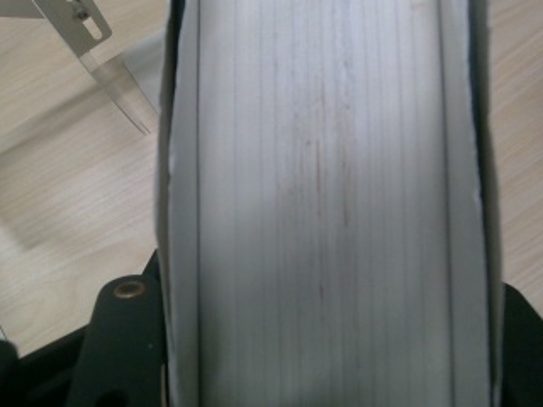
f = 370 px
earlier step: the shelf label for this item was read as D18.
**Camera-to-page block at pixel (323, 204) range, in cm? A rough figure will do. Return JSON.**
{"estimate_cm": 6}

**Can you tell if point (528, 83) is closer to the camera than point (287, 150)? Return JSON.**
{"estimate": false}

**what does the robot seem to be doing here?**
gripping or handling a thick book

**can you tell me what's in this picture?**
a close-up of the page edges of what looks like a thick book between black gripper parts, with a light wood-grain surface behind it and a clear piece with a metal bracket at the upper left.

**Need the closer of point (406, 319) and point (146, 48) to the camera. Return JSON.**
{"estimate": "point (406, 319)"}

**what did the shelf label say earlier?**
the shelf label said D18.

